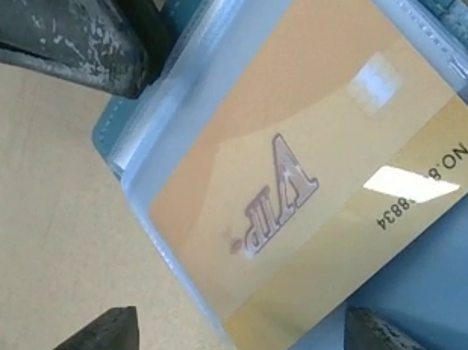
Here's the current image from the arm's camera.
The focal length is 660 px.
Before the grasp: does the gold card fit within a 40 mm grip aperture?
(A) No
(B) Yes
(A)
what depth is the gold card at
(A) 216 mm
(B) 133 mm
(B)
